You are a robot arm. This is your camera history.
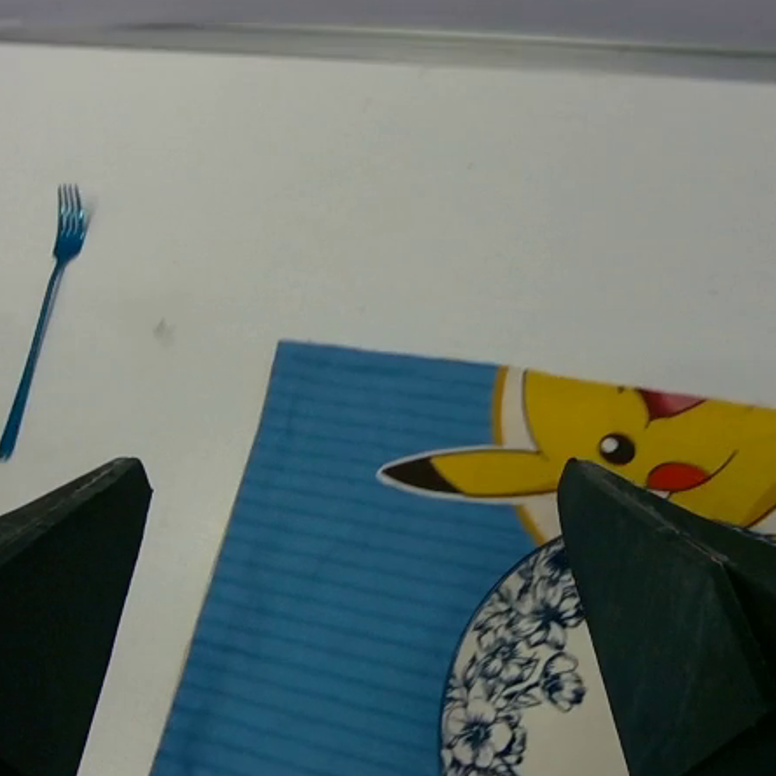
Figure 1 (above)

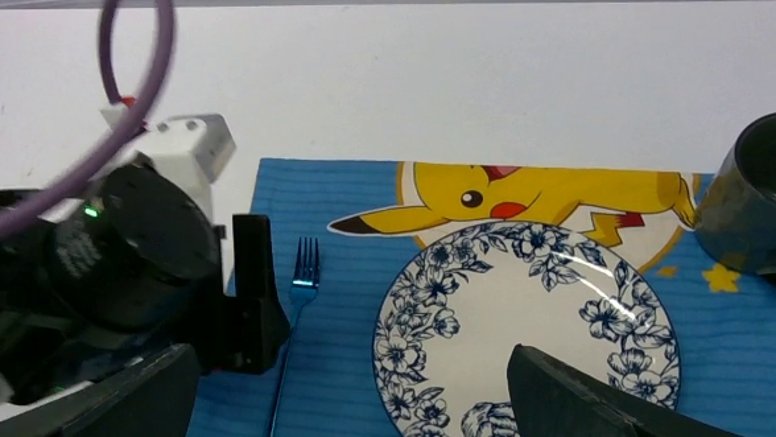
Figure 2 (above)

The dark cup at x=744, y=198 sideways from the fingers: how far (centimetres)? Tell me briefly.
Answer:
I'd say 26.5 cm right.
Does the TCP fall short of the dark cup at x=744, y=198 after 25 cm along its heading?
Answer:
No.
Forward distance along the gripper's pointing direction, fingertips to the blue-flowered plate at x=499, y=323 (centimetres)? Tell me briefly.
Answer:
Around 15.9 cm to go.
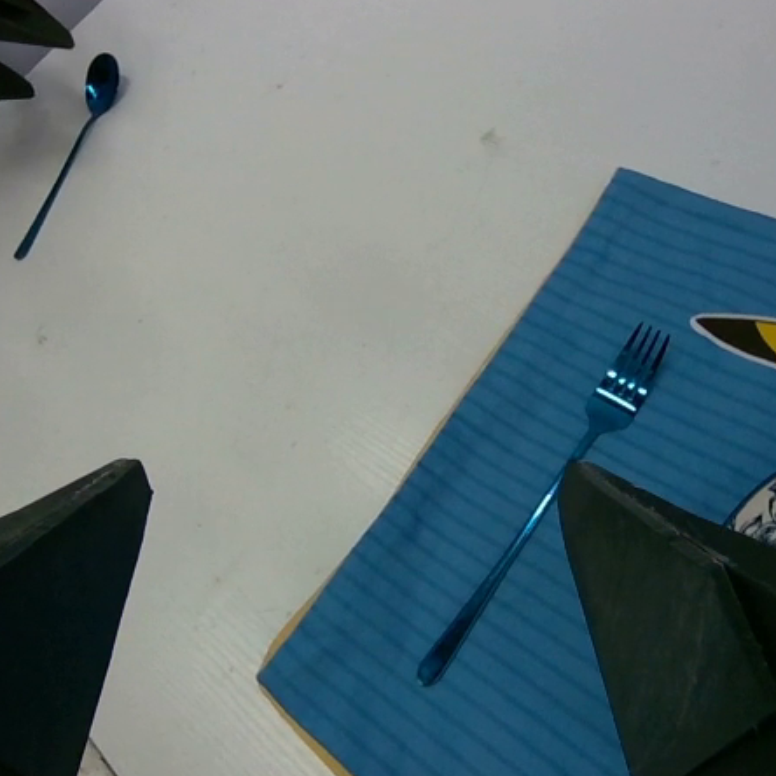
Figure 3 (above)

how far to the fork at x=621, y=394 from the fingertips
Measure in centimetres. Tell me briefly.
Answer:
About 25.3 cm from the fork at x=621, y=394.
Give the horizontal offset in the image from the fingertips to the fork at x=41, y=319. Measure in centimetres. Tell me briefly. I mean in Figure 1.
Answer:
It's 22.7 cm left.
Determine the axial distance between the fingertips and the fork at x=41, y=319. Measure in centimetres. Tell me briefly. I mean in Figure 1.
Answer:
27.7 cm along the approach axis.
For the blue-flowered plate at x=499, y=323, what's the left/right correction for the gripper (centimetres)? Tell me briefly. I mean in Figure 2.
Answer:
My estimate is 11.6 cm right.
